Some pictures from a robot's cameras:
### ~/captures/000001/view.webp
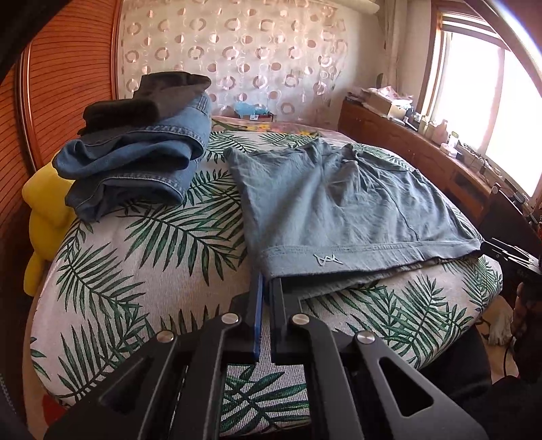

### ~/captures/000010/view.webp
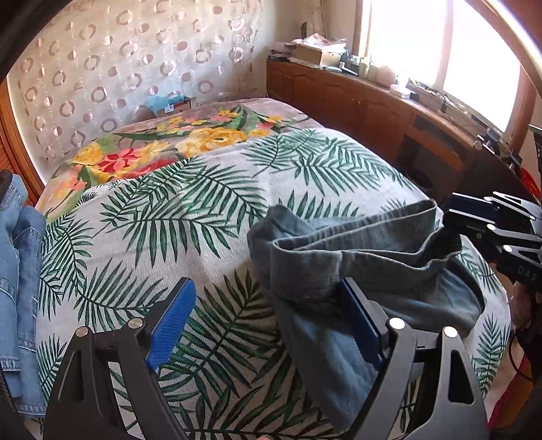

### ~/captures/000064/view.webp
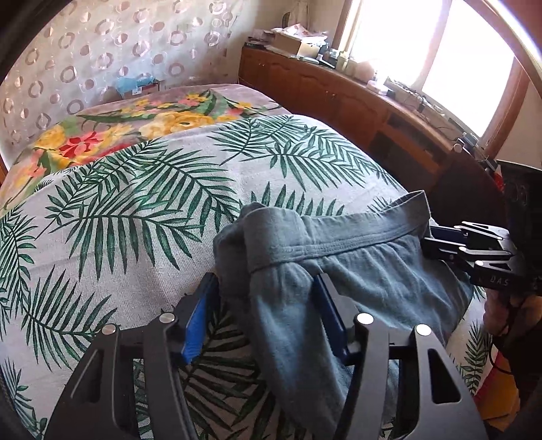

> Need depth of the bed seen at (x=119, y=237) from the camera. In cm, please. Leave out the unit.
12.8
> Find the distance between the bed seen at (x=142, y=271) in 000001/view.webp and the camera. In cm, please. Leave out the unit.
14.8
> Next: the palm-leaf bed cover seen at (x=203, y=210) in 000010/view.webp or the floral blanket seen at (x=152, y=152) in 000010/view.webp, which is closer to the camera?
palm-leaf bed cover
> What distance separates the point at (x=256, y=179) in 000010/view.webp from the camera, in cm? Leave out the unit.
23.8
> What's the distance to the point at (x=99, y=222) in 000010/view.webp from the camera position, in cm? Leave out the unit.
19.1
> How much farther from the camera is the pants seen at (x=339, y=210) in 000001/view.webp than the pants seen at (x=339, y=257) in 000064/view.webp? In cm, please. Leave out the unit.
9.8
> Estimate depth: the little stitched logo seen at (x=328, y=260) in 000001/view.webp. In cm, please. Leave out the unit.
15.5
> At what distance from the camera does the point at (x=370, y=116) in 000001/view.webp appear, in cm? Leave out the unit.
157.5
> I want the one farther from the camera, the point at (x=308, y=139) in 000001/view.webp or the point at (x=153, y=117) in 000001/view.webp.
point at (x=308, y=139) in 000001/view.webp
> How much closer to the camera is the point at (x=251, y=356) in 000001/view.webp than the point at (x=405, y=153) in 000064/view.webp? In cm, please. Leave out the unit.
93.0
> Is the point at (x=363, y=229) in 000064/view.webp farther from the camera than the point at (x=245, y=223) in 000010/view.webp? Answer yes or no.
no
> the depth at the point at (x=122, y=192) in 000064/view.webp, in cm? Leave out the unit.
15.2
